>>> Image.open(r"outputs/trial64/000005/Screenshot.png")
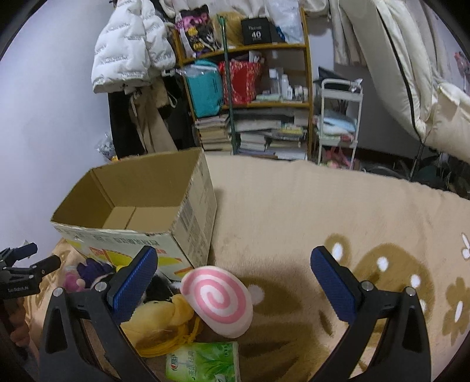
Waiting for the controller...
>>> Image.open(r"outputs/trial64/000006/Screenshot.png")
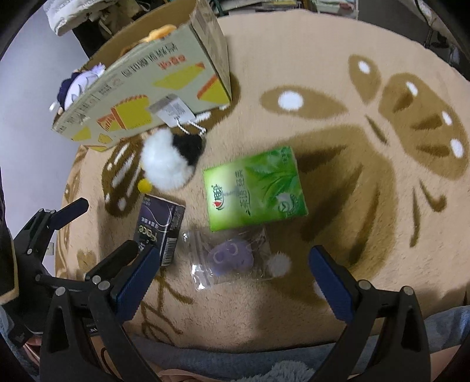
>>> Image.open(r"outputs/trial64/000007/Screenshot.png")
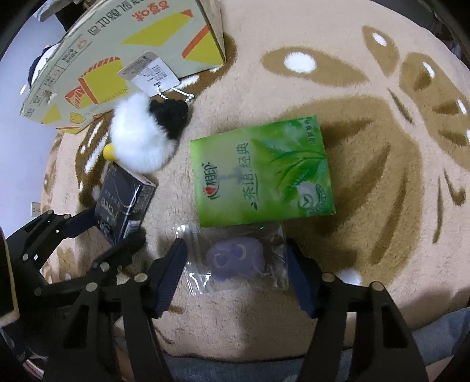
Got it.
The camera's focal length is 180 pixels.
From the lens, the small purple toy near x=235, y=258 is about 97 mm away.
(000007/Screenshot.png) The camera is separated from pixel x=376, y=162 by 85 mm.
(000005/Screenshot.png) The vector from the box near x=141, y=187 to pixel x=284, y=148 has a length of 884 mm.
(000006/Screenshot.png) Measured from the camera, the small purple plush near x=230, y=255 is 146 mm away.
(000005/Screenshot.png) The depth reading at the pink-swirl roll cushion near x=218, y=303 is 142 mm.
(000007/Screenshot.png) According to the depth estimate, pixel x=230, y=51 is 117 mm from the camera.
